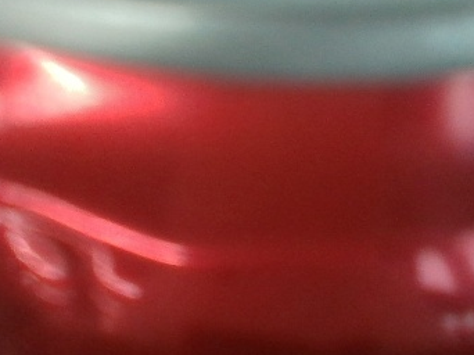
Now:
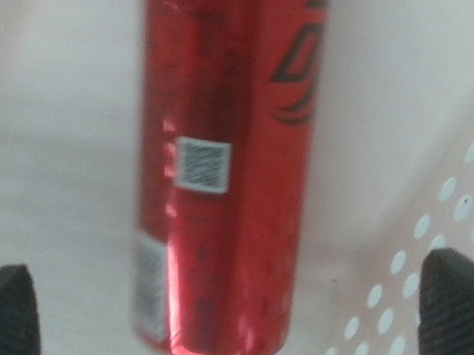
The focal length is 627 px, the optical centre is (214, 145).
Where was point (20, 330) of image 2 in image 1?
on the gripper
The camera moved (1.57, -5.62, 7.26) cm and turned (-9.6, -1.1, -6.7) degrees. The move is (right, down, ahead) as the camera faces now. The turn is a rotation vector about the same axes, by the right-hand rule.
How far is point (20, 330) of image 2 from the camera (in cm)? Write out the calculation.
Same point in image 1: it moves with the camera, so can't triangulate
Depth ≈ 10.9 cm
